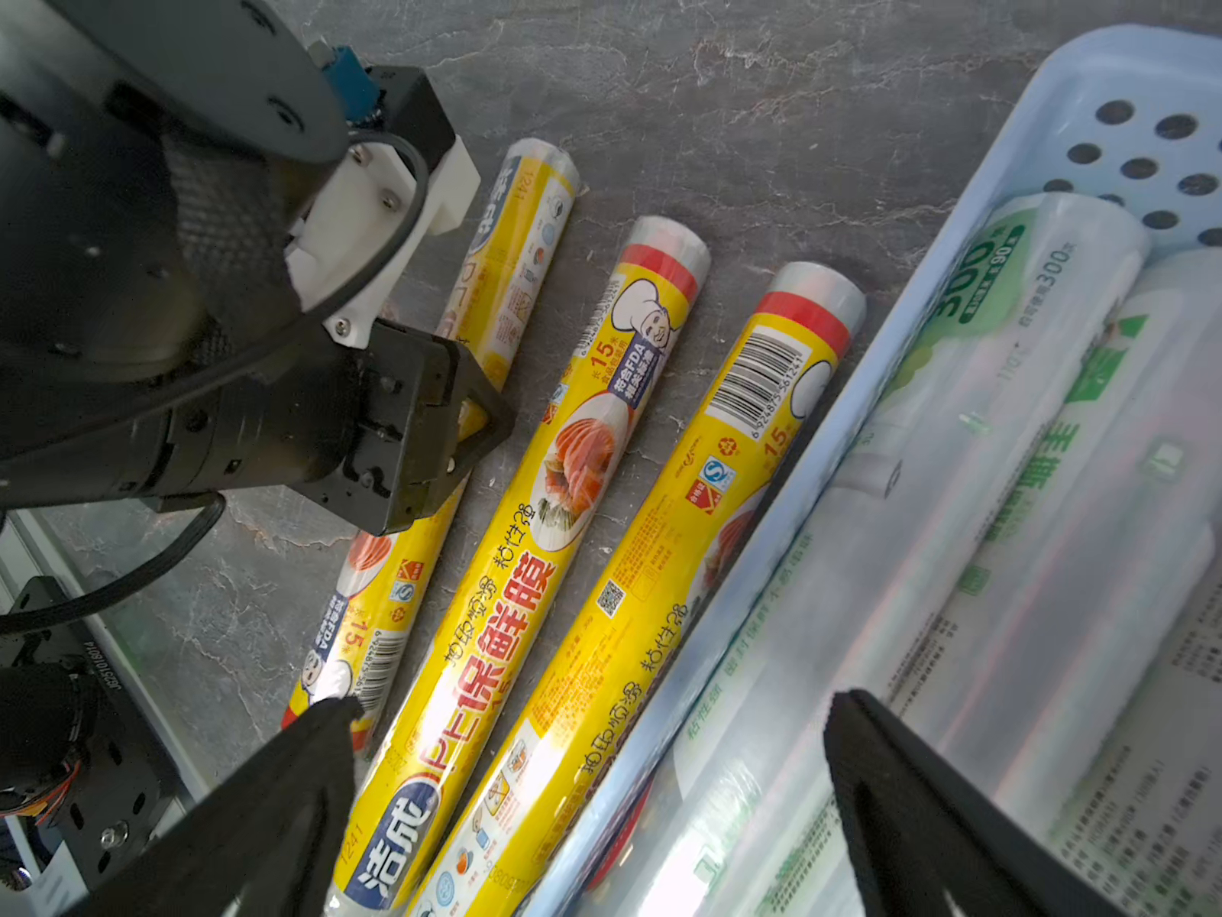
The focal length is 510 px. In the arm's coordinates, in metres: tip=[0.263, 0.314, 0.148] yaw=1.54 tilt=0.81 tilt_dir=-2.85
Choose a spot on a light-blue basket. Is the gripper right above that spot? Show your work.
Light-blue basket: pixel (1170, 122)
Where the gripper would land: (652, 692)
Error right in the picture ≈ 0.155 m
Error up in the picture ≈ 0.147 m
Picture right, in the arm's axes = (cos(yaw), sin(yaw)) = (cos(1.54), sin(1.54)) = (0.031, 1.000)
Picture up, in the arm's axes = (-sin(yaw), cos(yaw)) = (-1.000, 0.031)
Move = error right × picture right + error up × picture up = 0.155 × (0.031, 1.000) + 0.147 × (-1.000, 0.031) = (-0.142, 0.160) m
Goal = tip + move = (0.263, 0.314) + (-0.142, 0.160) = (0.121, 0.474) m
Length of the move = √((-0.142)² + 0.160²) = 0.214 m
Lined up (within 0.02 m)? 0.214 ≥ 0.02, so no
